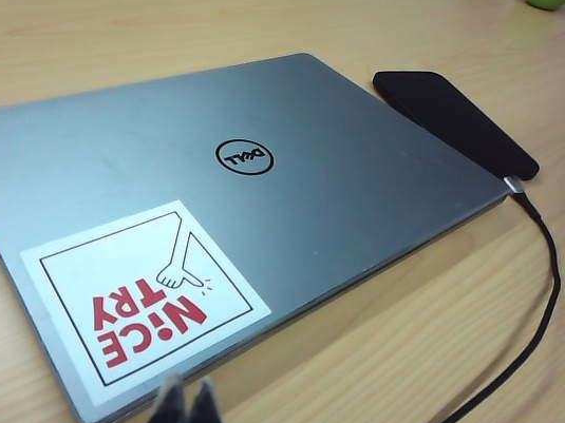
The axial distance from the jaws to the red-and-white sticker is 117 mm.
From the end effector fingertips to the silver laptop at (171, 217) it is 181 mm.
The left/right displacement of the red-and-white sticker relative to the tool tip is 38 mm to the left.
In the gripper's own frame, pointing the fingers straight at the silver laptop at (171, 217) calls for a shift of 29 mm to the left and 56 mm down.
